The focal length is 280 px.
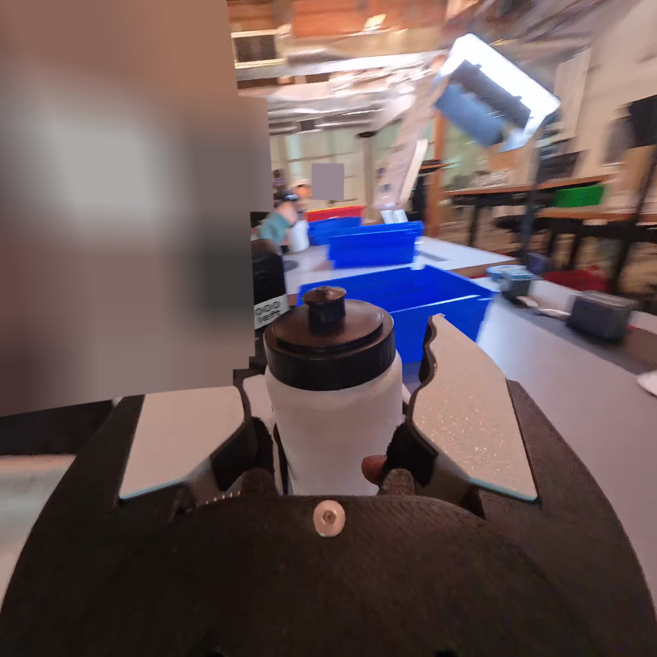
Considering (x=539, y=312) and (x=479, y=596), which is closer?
(x=479, y=596)

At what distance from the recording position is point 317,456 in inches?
5.35

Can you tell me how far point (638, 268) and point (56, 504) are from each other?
3.884m

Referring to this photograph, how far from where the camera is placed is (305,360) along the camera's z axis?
0.383 feet

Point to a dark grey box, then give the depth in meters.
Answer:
(601, 316), 0.437 meters

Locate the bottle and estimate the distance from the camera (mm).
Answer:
(334, 426), 126 mm

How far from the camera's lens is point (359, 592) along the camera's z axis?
42 mm

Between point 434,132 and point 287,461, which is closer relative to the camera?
point 287,461

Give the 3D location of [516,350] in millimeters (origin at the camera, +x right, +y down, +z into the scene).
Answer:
(303, 36, 445)

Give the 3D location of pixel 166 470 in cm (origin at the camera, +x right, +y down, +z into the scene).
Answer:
(-3.6, 3.1, 6.1)

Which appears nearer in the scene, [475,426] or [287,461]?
[475,426]

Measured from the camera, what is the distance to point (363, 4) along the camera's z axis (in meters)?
3.904

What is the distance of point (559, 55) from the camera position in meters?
4.162

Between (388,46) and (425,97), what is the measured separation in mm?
4131

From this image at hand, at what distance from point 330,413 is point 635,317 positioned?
2.191ft

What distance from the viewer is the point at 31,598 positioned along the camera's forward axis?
0.043m

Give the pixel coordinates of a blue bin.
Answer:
[426, 306]

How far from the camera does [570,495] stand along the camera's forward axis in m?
0.058

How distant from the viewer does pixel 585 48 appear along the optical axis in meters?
3.968

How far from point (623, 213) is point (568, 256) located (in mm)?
745
